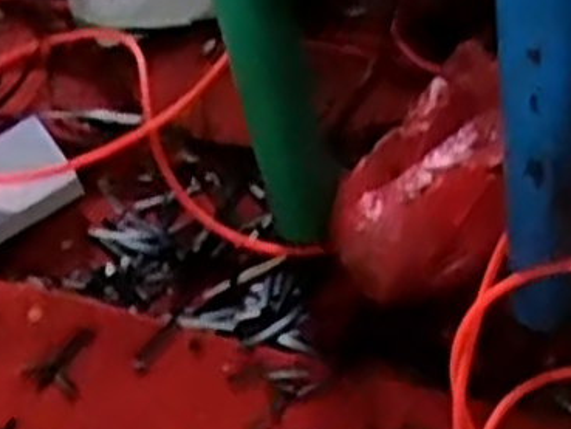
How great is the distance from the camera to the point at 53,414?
3.346 feet

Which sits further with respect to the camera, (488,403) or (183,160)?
(183,160)

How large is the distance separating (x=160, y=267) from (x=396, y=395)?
0.266 metres

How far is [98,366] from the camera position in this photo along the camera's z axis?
1037mm

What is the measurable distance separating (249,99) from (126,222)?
0.764 feet

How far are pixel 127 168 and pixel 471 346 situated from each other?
1.497 ft

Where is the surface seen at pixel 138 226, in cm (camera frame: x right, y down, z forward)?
(-14.2, 1.2, 112.1)

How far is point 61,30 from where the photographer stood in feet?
4.328

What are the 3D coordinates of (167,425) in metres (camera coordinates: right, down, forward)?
(-0.101, 0.182, 0.988)

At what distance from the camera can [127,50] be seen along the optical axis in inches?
49.04

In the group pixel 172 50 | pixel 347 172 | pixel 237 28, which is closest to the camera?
pixel 237 28

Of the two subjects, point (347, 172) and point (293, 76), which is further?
point (347, 172)

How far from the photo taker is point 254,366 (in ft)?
3.295

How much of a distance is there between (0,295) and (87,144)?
19.7 cm

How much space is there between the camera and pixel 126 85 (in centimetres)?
124.6

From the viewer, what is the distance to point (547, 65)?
2.402 feet

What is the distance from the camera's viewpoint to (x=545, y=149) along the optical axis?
784 mm

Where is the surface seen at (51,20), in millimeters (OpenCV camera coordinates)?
(-265, -220, 1336)

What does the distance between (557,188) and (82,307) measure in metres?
0.462

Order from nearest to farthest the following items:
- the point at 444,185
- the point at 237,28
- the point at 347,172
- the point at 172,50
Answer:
the point at 237,28 → the point at 444,185 → the point at 347,172 → the point at 172,50

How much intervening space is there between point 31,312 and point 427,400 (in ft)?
1.228

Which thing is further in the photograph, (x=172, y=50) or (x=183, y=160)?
(x=172, y=50)

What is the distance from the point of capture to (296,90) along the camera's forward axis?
3.049ft
